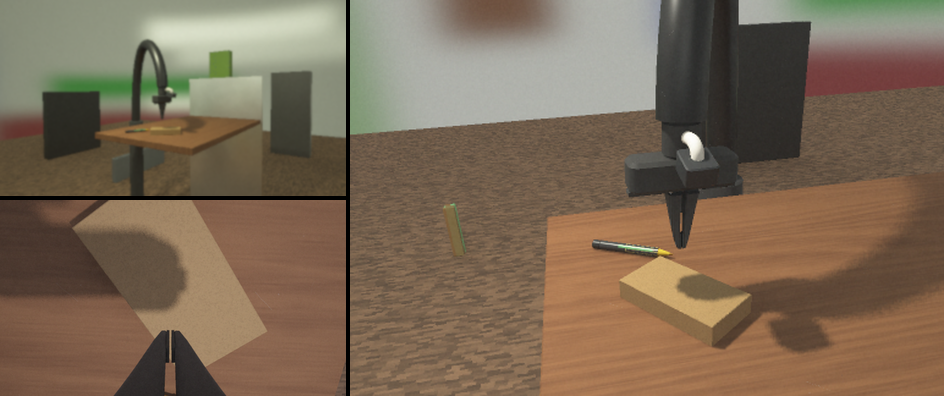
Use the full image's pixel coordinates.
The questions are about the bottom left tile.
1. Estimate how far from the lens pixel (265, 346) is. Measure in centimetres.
20.0 cm
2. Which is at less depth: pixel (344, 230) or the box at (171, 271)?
The box at (171, 271)
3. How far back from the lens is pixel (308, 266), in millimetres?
181 mm
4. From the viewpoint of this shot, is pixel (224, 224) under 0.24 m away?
Yes
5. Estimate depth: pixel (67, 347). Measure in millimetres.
194 mm
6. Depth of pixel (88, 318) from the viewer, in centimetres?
18.7 cm
